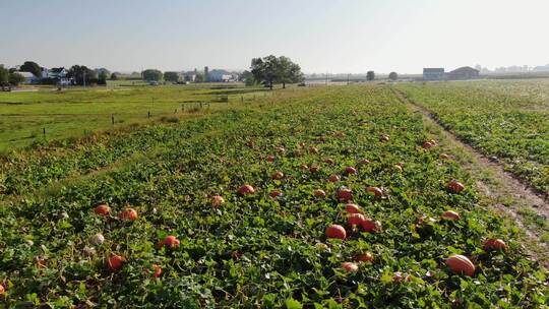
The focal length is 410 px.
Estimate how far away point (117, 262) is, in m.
6.004
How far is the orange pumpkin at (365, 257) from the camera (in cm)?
593.4
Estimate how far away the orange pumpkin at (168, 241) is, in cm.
659.8
